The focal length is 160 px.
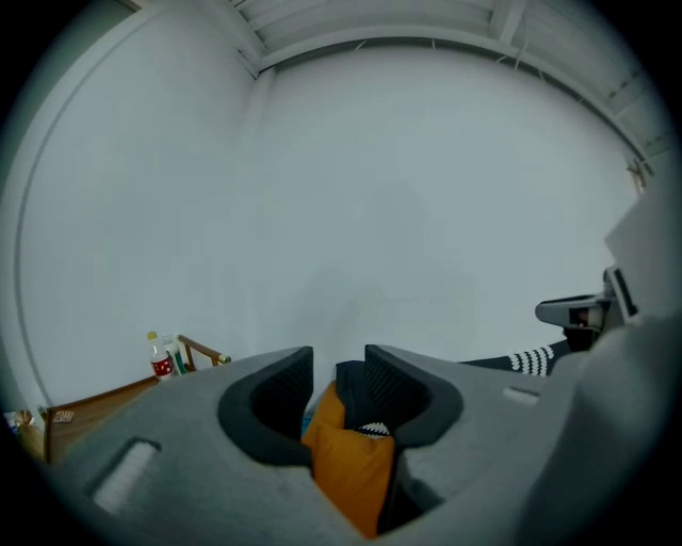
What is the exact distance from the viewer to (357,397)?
562mm

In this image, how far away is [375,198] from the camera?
0.64 m

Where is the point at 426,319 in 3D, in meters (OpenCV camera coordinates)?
(0.348, 0.207, 0.600)

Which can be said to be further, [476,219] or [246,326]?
[246,326]

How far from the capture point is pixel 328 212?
692 mm

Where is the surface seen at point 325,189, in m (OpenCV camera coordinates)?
(-0.074, -0.365, 0.693)

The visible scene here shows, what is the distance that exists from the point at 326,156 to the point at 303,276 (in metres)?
0.59

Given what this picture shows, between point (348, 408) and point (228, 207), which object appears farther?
point (228, 207)

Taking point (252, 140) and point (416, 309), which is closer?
point (416, 309)

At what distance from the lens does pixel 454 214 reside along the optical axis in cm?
56.6

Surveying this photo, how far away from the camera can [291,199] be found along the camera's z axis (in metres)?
0.73

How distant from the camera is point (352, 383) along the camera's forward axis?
1.930ft

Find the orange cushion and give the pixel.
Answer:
(352,470)

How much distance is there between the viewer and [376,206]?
64.3 centimetres

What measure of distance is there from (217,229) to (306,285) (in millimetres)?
609

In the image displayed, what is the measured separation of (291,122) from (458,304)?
4.194 feet

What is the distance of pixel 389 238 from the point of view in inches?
25.00

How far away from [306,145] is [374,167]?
388 mm
